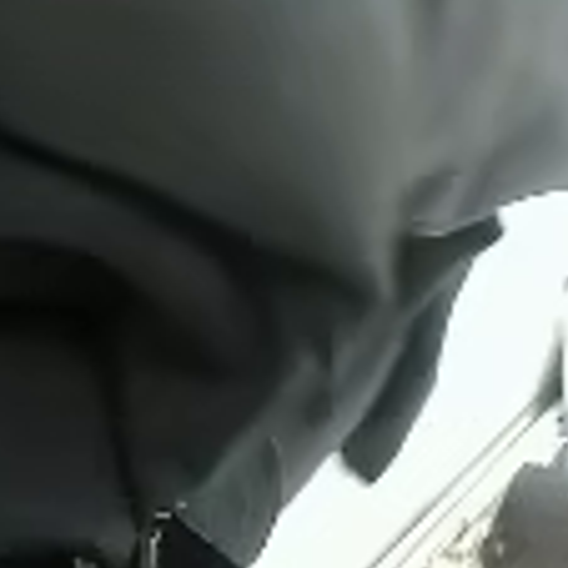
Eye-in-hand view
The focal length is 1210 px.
The point at (x=359, y=540) vs the point at (x=475, y=389), which is nearer the lens? Answer: the point at (x=359, y=540)
How far are the point at (x=359, y=540) and the point at (x=475, y=389) from each other? Roughly is fine. Write numbers in words. Answer: one hundred twenty-eight millimetres
Which lies at the greater depth: the point at (x=485, y=349) or the point at (x=535, y=394)? Answer: the point at (x=535, y=394)
Work out how much farther the point at (x=560, y=449) lies from the camera than the point at (x=409, y=510) does. Roughly is fine. Write numbers in words. Answer: two hundred thirty-five millimetres
